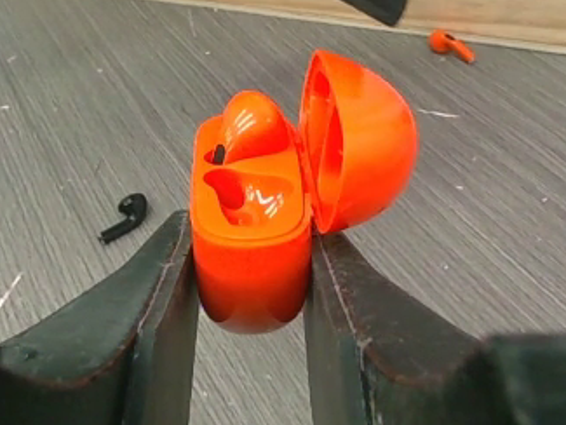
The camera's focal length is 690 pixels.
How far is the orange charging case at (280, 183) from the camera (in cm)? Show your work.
Real span ≈ 4.6 cm
Edges: (197, 281), (373, 74)
Span in pixels = √((373 - 197)² + (281 - 74)²) = 272 px
Depth = focal length · real span / span in pixels = 690 · 4.6 / 272 = 11.7 cm
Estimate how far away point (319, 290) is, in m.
0.102
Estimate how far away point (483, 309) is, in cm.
30.1
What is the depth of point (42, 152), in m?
0.398
